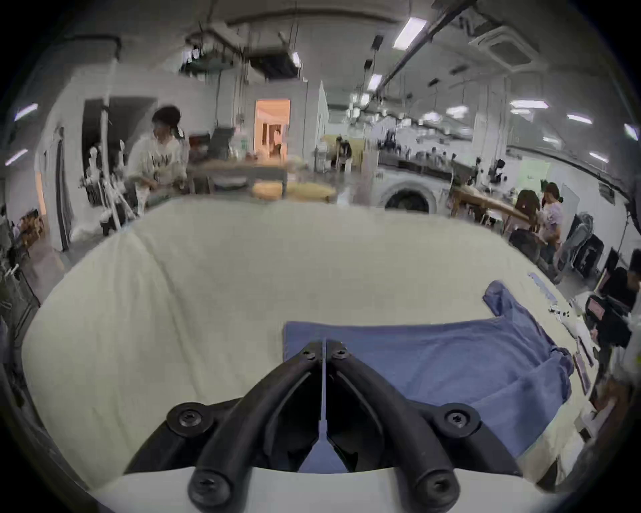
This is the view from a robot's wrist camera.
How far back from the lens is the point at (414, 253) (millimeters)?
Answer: ~522 millimeters.
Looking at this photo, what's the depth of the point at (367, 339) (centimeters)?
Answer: ~27 centimeters.
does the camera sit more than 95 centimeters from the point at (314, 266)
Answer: No.
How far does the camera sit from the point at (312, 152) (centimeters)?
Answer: ~531 centimeters.
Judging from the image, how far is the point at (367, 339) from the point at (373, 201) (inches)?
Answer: ~43 inches.
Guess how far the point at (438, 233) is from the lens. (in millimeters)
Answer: ~696 millimeters.
